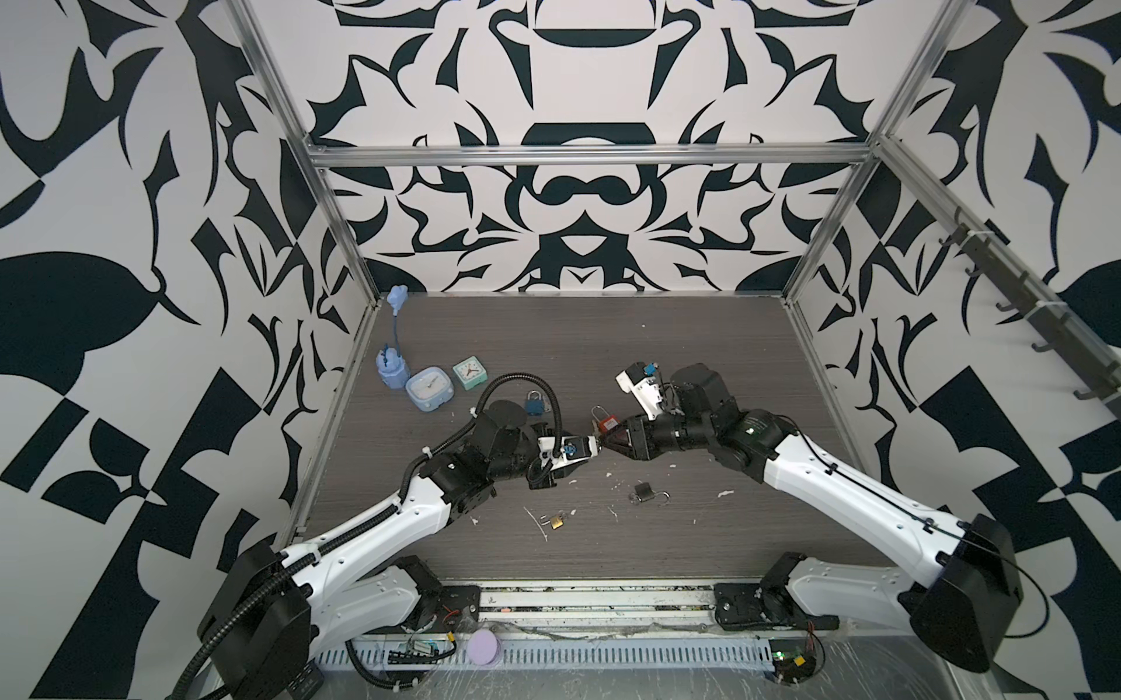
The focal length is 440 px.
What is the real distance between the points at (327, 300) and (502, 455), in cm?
69.1
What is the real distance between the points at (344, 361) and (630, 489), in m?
0.791
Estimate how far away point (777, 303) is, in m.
1.253
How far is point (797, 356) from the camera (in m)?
1.152
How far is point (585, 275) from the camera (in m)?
1.241
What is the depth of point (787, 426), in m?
0.560
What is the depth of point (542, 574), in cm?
79.7
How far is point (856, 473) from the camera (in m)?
0.496
